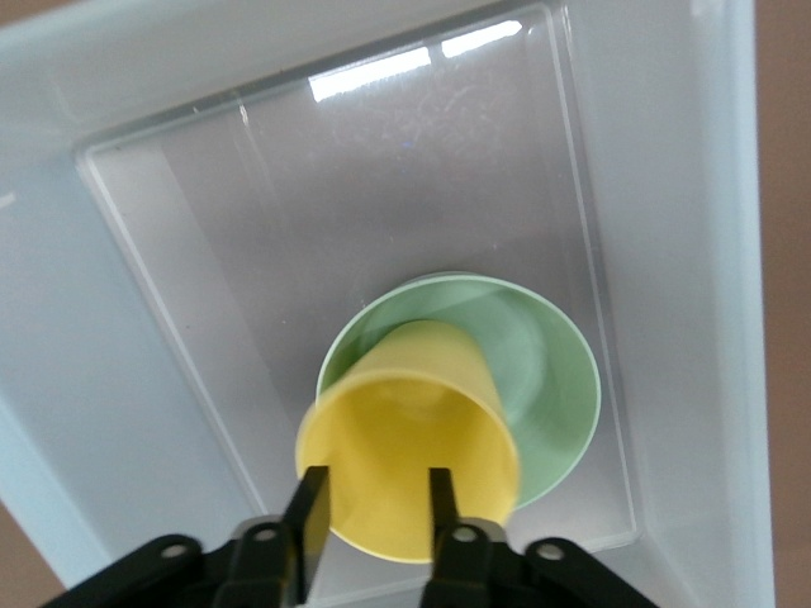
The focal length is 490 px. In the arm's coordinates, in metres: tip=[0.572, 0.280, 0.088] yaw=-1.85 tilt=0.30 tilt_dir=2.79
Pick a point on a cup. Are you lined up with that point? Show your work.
Cup: at (415, 408)
Spot straight below the gripper: (392, 363)
Gap right in the picture ≈ 0.011 m
Gap up in the picture ≈ -0.023 m
Picture right, in the arm's axes = (cos(yaw), sin(yaw)) = (cos(-1.85), sin(-1.85)) = (-0.276, -0.961)
Picture up, in the arm's axes = (-sin(yaw), cos(yaw)) = (0.961, -0.276)
Move = gap right × picture right + gap up × picture up = 0.011 × (-0.276, -0.961) + (-0.023) × (0.961, -0.276) = (-0.025, -0.004) m
Target = tip + move = (0.572, 0.280) + (-0.025, -0.004) = (0.547, 0.276) m
Distance to move = √((-0.025)² + (-0.004)²) = 0.025 m
Lined up (within 0.02 m)? 0.025 ≥ 0.02, so no
